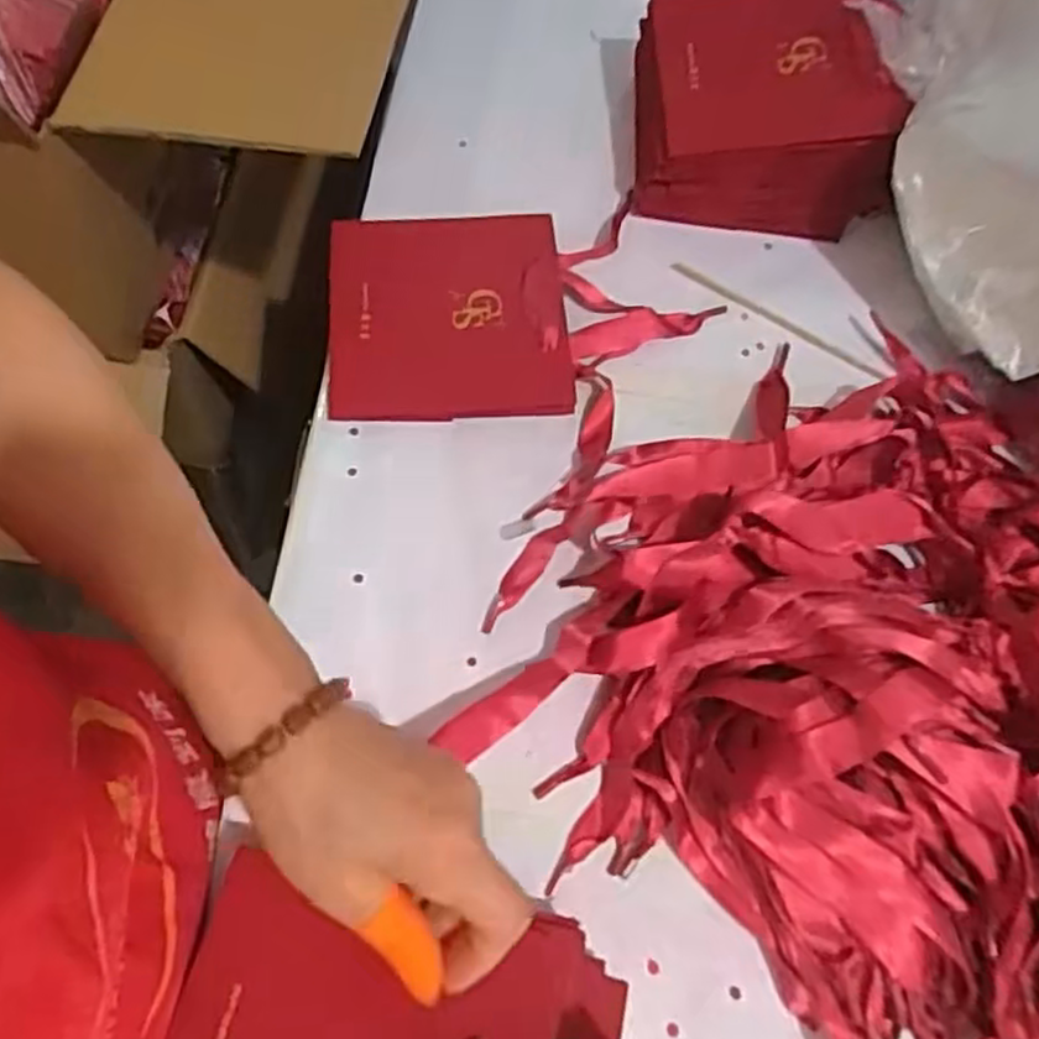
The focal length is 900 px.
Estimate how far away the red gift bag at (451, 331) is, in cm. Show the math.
Edge pixels: (328, 320), (567, 322)
Real size ~ 14.2 cm
Apparent size = sqrt((567 - 328)**2 + (322 - 320)**2) = 239 px
Distance = focal length * real size / apparent size = 900 * 14.2 / 239 = 53.5 cm
